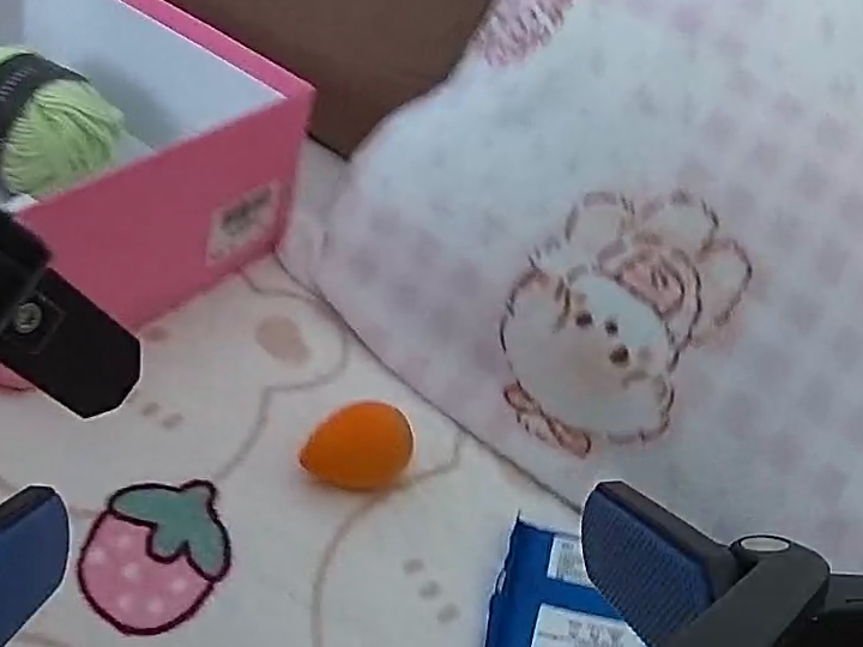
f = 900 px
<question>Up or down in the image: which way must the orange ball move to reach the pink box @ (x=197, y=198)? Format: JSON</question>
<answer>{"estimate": "up"}</answer>
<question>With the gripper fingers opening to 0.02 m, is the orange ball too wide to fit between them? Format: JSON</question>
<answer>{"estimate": true}</answer>
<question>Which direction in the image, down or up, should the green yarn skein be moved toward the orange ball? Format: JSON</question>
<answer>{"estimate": "down"}</answer>
